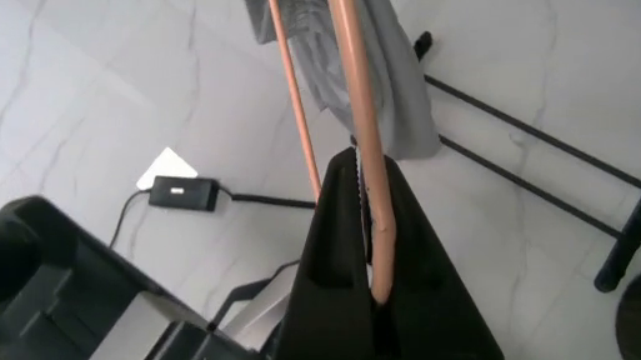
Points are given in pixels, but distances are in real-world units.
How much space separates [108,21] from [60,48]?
0.21 metres

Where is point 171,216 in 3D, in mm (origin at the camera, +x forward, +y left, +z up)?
(1285, 471, -116)

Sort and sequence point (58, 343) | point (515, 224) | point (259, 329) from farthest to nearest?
point (515, 224) → point (259, 329) → point (58, 343)

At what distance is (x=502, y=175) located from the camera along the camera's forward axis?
3.525 ft

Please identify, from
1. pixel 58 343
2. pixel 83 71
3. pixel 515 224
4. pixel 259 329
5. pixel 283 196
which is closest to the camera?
pixel 58 343

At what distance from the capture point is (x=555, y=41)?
1134mm

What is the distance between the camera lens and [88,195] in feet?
4.43

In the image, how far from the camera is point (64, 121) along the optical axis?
145.5cm

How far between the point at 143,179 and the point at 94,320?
0.97 metres

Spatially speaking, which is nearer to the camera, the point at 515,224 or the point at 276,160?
the point at 515,224

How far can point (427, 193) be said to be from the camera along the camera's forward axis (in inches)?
44.05

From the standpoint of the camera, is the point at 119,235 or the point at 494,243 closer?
the point at 494,243

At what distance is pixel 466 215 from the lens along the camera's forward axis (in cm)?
107.9

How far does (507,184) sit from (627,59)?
0.48 metres

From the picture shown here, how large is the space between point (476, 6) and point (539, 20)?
0.18 metres

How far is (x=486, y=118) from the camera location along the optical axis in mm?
1129

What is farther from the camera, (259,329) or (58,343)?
(259,329)

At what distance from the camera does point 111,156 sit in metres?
1.38

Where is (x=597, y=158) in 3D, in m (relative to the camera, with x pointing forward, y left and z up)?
(1.034, -0.725, 0.057)

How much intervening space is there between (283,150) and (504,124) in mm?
651

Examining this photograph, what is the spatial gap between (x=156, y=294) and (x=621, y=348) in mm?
1020

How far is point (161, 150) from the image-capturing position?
1.35m

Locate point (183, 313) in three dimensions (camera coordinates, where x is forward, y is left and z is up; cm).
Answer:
(43.1, 14.6, -14.1)
